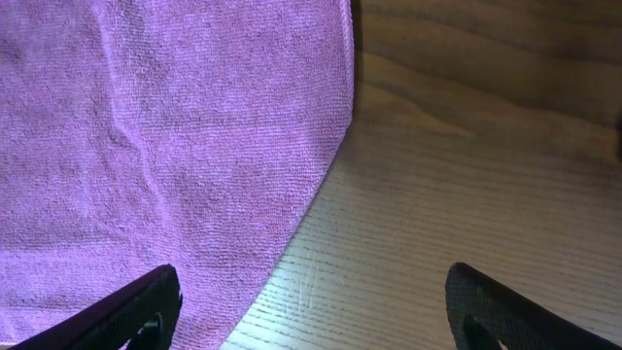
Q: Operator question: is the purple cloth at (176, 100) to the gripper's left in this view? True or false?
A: true
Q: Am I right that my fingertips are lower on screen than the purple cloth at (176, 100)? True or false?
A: true
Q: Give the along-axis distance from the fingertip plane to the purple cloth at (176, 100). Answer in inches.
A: 4
